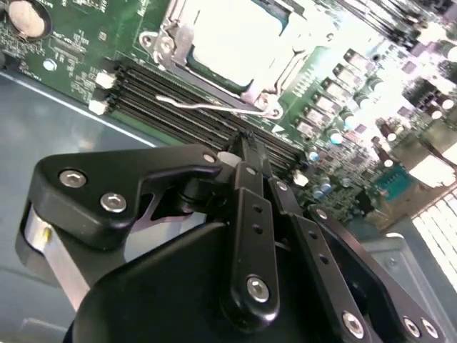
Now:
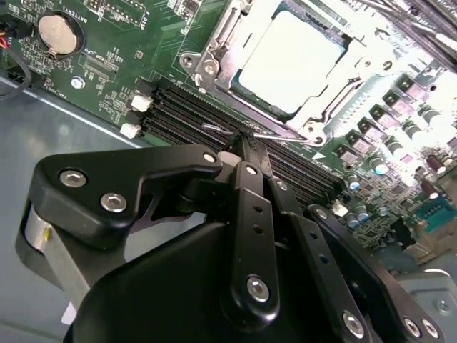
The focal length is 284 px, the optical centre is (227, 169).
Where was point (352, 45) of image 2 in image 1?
[292, 17]
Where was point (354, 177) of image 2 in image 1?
[314, 148]
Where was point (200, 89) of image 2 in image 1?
[159, 66]
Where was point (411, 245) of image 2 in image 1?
[371, 212]
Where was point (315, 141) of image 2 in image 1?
[273, 113]
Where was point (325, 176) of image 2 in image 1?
[287, 148]
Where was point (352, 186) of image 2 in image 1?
[311, 157]
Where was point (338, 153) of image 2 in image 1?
[295, 125]
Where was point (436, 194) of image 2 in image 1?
[391, 162]
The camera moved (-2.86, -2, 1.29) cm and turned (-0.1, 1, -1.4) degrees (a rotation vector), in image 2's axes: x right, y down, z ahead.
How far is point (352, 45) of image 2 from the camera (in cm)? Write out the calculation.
Match in image 1: (292, 17)
Lens distortion: small
Corrected for the turn = (292, 17) rotated by (0.1, -1, 1.4) degrees = (291, 19)
Parallax in x = 291 - 352 = -61 px
Pixels from centre = 291 - 227 = 64 px
Depth = (focal length × move right - pixels from centre × move ahead) / parallax = (284 × (-2.86) - 64 × 1.29) / (-61) = (-812.24 - 82.56) / (-61) = -894.8 / (-61) = 14.7 cm
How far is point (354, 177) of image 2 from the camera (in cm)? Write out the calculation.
Match in image 1: (314, 148)
Lens distortion: small
Corrected for the turn = (314, 148) rotated by (0.1, -1, 1.4) degrees = (309, 150)
Parallax in x = 309 - 354 = -45 px
Pixels from centre = 309 - 227 = 82 px
Depth = (focal length × move right - pixels from centre × move ahead) / parallax = (284 × (-2.86) - 82 × 1.29) / (-45) = (-812.24 - 105.78) / (-45) = -918.02 / (-45) = 20.4 cm
